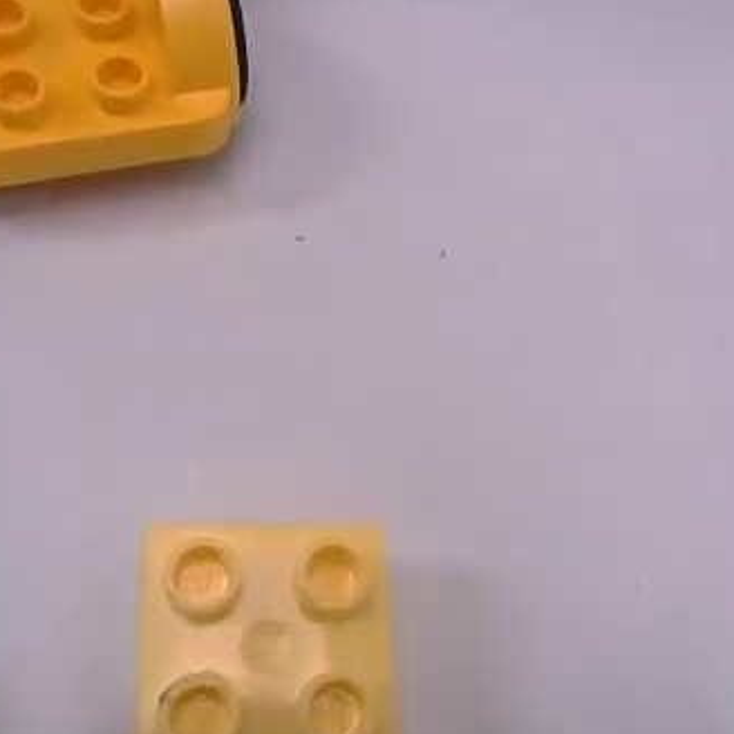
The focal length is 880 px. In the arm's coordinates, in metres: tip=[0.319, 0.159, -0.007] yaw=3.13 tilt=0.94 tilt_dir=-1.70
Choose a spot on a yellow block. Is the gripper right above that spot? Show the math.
Yellow block: at (267, 712)
Going straight down, the gripper lands at: (328, 693)
Offset right in the picture ≈ -0.007 m
Offset up in the picture ≈ -0.002 m
Picture right, in the arm's axes = (cos(yaw), sin(yaw)) = (cos(3.13), sin(3.13)) = (-1.000, 0.012)
Picture up, in the arm's axes = (-sin(yaw), cos(yaw)) = (-0.012, -1.000)
Move = offset right × picture right + offset up × picture up = -0.007 × (-1.000, 0.012) + (-0.002) × (-0.012, -1.000) = (0.007, 0.002) m
New position = tip + move = (0.319, 0.159) + (0.007, 0.002) = (0.326, 0.161) m
Distance to move = √(0.007² + 0.002²) = 0.007 m
Lined up (within 0.02 m)? 0.007 < 0.02, so yes
